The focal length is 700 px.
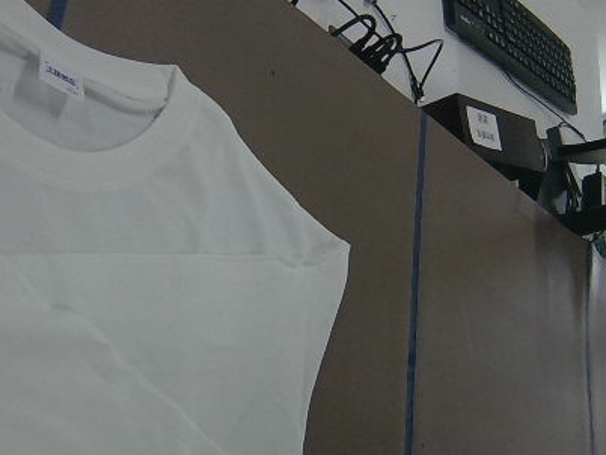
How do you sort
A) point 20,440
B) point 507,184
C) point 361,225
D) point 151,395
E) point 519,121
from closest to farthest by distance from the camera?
point 20,440, point 151,395, point 361,225, point 507,184, point 519,121

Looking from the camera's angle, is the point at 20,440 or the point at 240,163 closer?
the point at 20,440

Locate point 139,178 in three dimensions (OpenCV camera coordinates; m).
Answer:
(-0.108, -0.032, 0.459)

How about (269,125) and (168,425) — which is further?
(269,125)

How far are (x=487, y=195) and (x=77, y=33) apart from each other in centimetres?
53.2

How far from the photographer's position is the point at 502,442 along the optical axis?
2.430 feet

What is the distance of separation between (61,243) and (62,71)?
0.110m

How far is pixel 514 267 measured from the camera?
2.783 feet

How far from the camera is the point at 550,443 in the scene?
82.3 centimetres

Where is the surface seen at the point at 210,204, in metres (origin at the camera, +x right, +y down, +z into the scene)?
(-0.067, -0.017, 0.502)

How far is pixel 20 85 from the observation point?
1.341ft

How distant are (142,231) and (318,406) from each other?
20.2 centimetres

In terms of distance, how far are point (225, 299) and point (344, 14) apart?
1.622 ft

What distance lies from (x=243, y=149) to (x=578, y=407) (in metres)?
0.606

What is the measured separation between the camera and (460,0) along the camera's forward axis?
1.097 meters

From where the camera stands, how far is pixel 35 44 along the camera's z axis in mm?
422

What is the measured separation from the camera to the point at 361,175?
65.1cm

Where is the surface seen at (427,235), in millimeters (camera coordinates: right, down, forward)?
(125, 9, 717)

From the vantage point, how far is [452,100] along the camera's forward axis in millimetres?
923

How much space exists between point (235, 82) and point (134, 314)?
213mm

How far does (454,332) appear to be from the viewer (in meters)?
0.715

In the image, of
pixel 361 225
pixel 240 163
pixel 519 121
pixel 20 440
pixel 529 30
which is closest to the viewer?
pixel 20 440

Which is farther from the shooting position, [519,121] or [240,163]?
[519,121]
